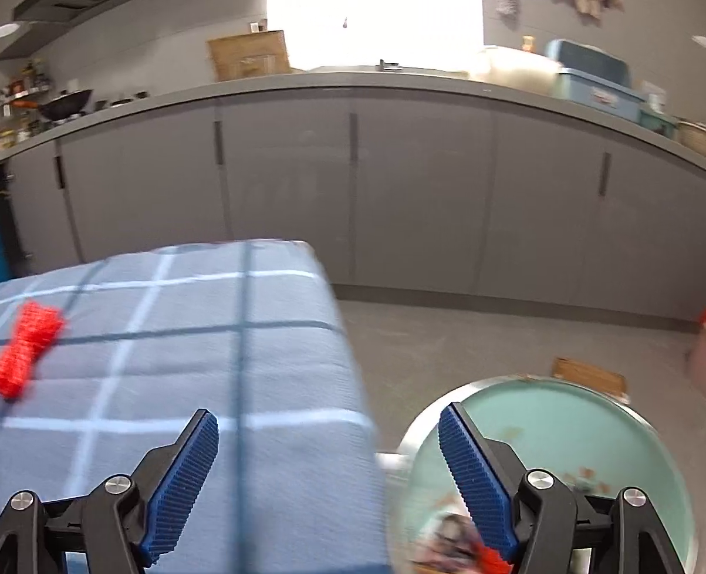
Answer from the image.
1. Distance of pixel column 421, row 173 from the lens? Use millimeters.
1042
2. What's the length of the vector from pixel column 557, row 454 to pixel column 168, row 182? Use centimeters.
130.8
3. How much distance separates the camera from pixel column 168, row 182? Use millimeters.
1127
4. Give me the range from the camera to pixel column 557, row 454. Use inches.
9.9
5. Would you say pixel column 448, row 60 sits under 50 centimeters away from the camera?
no
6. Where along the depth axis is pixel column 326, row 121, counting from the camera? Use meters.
0.999
